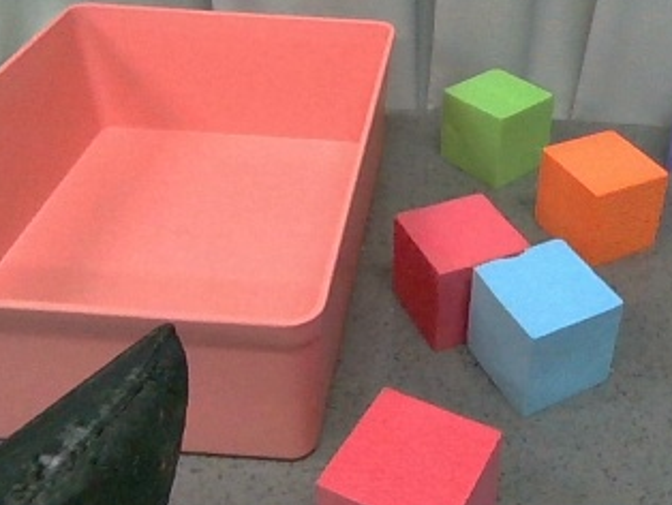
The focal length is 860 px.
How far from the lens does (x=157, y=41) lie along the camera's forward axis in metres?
0.649

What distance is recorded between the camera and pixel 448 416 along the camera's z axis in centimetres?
37.5

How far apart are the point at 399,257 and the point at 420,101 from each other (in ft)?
0.857

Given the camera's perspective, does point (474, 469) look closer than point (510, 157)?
Yes

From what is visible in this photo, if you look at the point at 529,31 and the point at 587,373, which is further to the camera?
the point at 529,31

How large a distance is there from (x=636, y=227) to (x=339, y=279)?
0.229 m

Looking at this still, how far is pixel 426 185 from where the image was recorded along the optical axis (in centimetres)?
63.2

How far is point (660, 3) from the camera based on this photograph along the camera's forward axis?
0.621m

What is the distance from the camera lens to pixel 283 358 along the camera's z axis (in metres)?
0.375

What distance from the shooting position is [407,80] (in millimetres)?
716

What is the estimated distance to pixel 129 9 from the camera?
638 mm

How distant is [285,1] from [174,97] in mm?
118

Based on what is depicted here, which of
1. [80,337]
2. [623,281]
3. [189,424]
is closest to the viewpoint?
[80,337]

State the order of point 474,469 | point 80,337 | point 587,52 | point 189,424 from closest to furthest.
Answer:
point 474,469
point 80,337
point 189,424
point 587,52

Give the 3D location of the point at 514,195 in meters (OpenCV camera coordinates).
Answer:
(0.132, -0.042, 0.618)

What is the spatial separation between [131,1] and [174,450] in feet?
2.195

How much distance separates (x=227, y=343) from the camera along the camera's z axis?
371 mm

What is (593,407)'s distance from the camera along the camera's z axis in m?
0.451

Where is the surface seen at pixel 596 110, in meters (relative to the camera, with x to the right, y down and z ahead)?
(0.218, -0.119, 0.691)

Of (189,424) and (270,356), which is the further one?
(189,424)

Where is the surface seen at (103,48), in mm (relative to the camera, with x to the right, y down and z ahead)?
(-171, -153, 659)

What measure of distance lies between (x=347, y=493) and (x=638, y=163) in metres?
0.309

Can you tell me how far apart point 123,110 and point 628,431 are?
45.4 cm
